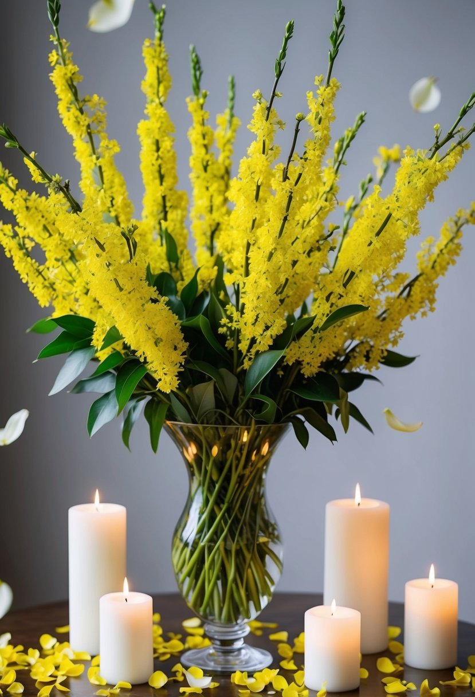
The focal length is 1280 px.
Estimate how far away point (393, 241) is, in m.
1.445
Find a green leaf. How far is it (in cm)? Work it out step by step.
Pixel: (63, 345)
Opposite edges: (38, 353), (90, 338)
Size in pixels = √((90 - 38)² + (353 - 338)²) = 54 px
Actual size ≈ 6.5 cm
Distance from the camera = focal length × actual size / size in pixels = 1280 × 6.5 / 54 = 154.1 cm
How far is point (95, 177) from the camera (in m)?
1.572
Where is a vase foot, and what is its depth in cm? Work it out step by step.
Pixel: (227, 659)
Opposite edges: (180, 659), (271, 659)
Size in pixels = 271 - 180 = 91 px
Actual size ≈ 11.1 cm
Distance from the camera = focal length × actual size / size in pixels = 1280 × 11.1 / 91 = 156.1 cm
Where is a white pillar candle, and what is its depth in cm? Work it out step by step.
Pixel: (359, 564)
Opposite edges: (356, 486), (371, 652)
Size in pixels = √((371 - 356)² + (652 - 486)²) = 167 px
Actual size ≈ 20.9 cm
Distance from the camera = focal length × actual size / size in pixels = 1280 × 20.9 / 167 = 160.2 cm
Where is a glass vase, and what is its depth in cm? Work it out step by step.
Pixel: (226, 539)
Opposite edges: (226, 426), (226, 670)
Size in pixels = 670 - 426 = 244 px
Actual size ≈ 29.3 cm
Distance from the camera = focal length × actual size / size in pixels = 1280 × 29.3 / 244 = 153.7 cm
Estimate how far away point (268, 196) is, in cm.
143.5
